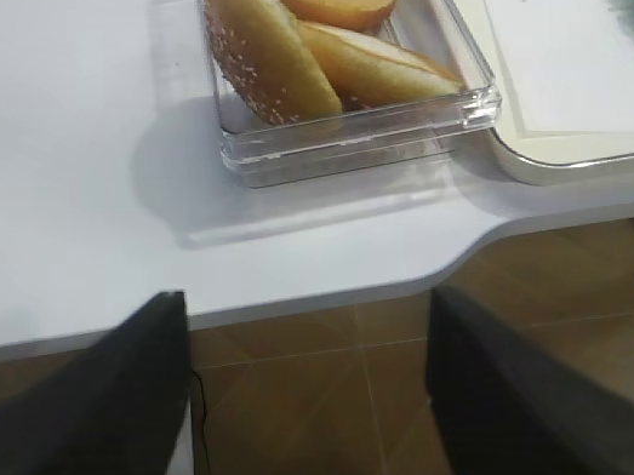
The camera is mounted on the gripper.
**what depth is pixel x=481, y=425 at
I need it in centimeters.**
9.4

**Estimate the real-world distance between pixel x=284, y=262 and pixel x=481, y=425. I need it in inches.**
8.2

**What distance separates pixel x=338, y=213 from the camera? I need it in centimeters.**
31.3

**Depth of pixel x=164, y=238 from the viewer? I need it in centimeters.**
30.7

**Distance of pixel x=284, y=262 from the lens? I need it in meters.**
0.299

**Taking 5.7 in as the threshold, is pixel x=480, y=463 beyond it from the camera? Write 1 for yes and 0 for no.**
0

